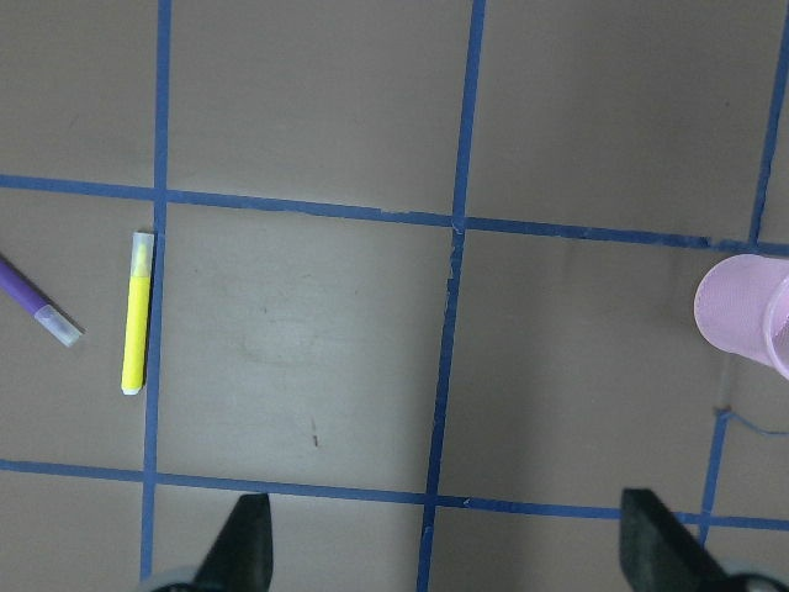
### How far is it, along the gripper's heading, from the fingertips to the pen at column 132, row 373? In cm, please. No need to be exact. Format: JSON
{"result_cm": 31}

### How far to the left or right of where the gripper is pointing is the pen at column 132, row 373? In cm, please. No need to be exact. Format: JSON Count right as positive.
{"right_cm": -23}

